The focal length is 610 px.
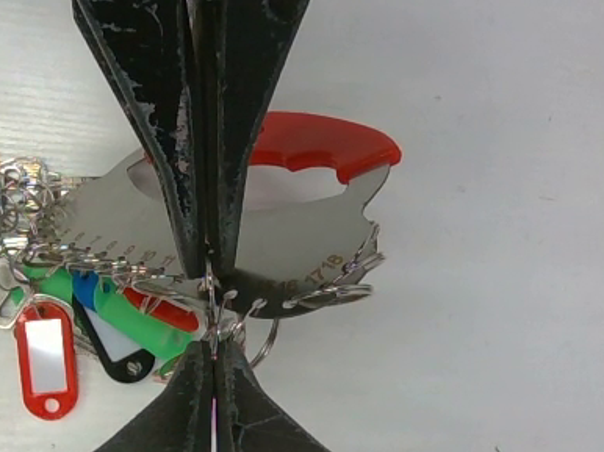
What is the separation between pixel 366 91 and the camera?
288 millimetres

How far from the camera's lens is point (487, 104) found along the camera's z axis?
304mm

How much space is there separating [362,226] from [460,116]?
6.19 inches

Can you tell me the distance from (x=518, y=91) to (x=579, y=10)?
5.3cm

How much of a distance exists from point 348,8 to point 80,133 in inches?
5.25

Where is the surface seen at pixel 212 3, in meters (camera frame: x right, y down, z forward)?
(-0.015, -0.037, 0.104)

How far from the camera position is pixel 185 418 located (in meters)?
0.091

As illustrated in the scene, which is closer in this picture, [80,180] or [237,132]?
[237,132]

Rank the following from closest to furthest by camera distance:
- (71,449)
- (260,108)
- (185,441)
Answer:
(185,441), (260,108), (71,449)

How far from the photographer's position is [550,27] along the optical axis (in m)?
0.318

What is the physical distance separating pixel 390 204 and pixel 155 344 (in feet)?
0.401

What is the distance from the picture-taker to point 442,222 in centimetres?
29.0

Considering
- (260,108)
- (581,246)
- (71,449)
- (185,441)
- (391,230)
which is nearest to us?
(185,441)

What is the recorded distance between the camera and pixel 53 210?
233 millimetres

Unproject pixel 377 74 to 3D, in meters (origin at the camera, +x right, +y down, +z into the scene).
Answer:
(0.033, -0.068, 0.291)

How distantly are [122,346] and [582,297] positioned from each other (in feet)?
0.708

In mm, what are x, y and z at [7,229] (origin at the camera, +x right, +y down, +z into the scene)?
(-120, 1, 237)

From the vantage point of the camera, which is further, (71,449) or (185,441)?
(71,449)

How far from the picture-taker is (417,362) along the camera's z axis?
27.9 centimetres

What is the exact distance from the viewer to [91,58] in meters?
0.257

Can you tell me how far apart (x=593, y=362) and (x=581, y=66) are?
14.2cm

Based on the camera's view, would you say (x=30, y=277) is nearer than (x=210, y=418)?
No

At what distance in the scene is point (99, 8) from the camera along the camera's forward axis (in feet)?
0.317
